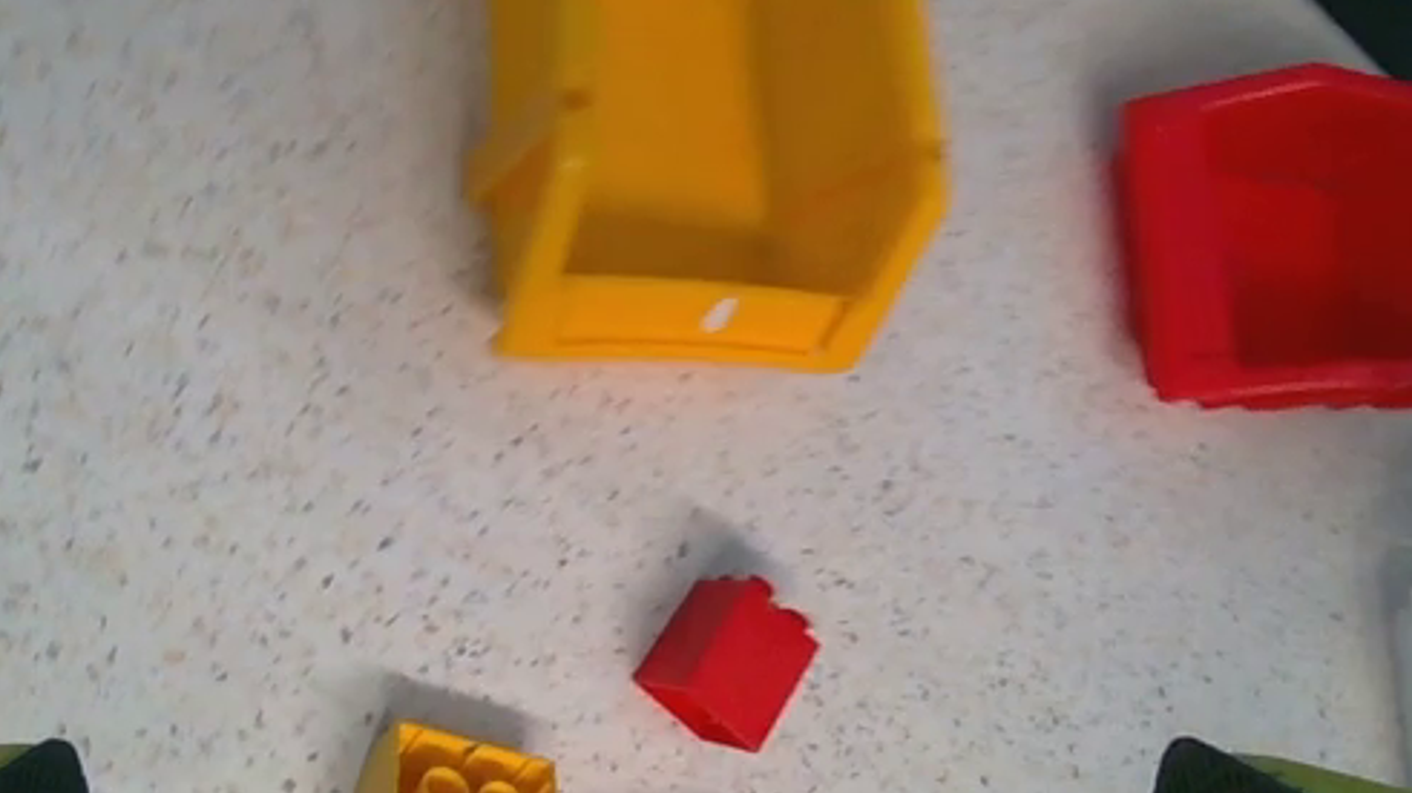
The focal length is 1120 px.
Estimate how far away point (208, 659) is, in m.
0.287
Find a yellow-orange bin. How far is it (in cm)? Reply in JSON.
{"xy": [706, 179], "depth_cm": 37.3}
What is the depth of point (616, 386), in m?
0.351
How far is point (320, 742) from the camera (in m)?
0.296
